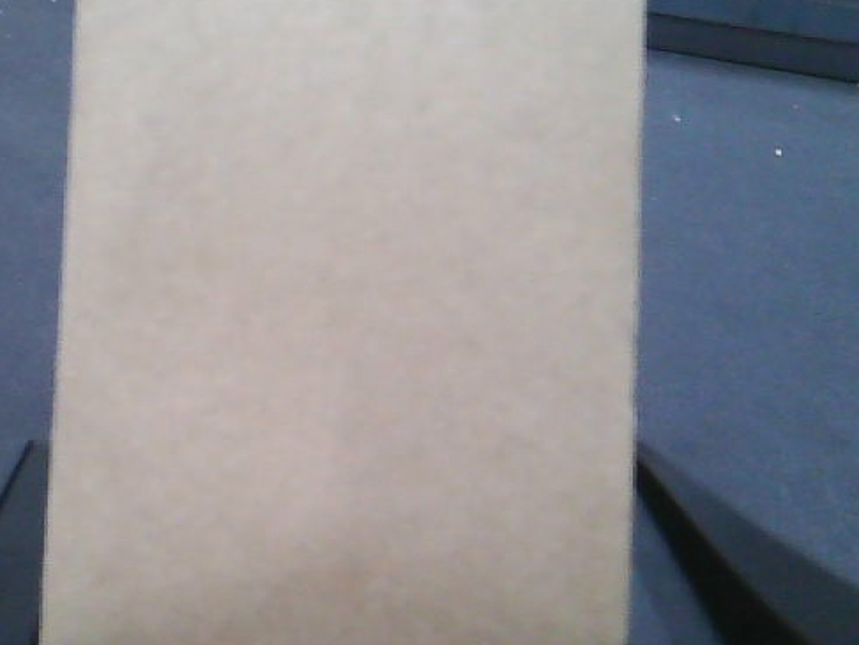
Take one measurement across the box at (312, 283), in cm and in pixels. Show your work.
Real size ≈ 5.4 cm
Edges: (63, 277), (637, 292)
Size in pixels = √((637 - 63)² + (292 - 277)²) = 574 px
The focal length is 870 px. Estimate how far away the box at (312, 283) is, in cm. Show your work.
Distance = focal length · real size / size in pixels = 870 · 5.4 / 574 = 8.2 cm
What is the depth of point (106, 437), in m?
0.082
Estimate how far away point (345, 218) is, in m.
0.081
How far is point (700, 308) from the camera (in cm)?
59.9
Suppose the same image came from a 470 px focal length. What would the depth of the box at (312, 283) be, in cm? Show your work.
Distance = focal length · real size / size in pixels = 470 · 5.4 / 574 = 4.4 cm
